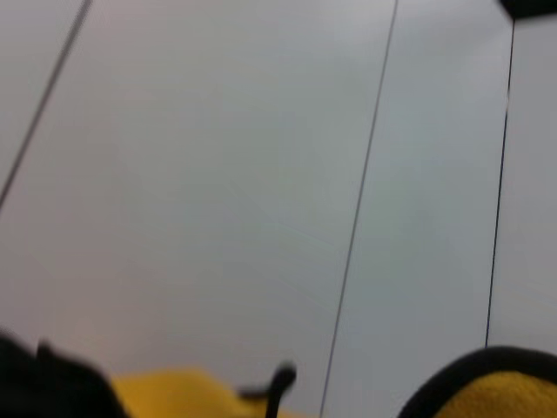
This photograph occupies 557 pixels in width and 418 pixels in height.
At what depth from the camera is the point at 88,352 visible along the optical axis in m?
0.45

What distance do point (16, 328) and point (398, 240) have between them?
0.51 m

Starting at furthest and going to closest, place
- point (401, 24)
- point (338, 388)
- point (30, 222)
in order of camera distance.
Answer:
1. point (401, 24)
2. point (338, 388)
3. point (30, 222)

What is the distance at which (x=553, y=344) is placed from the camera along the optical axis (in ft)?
2.87

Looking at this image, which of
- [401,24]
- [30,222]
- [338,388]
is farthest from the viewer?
[401,24]

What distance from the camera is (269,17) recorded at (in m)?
0.64

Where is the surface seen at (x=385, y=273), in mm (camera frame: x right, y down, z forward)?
(155, 86, 727)

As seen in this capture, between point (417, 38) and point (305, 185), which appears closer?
point (305, 185)

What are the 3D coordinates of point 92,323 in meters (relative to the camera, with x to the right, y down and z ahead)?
(-0.154, 0.096, 0.456)

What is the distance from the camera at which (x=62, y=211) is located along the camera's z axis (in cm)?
45.6

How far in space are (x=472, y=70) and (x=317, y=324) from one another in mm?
672

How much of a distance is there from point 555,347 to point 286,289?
1.784 ft

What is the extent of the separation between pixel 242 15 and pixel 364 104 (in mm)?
238

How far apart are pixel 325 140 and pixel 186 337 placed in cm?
31.8

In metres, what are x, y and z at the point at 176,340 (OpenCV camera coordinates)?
(-0.090, 0.121, 0.498)

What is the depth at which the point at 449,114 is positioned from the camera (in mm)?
947

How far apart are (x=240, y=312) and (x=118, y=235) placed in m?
0.15

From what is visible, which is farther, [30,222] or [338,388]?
[338,388]

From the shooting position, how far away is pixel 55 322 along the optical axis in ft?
1.45

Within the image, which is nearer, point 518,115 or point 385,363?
point 385,363

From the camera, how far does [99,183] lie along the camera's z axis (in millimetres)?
475

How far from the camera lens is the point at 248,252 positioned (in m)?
0.57

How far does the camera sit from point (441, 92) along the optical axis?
937 millimetres
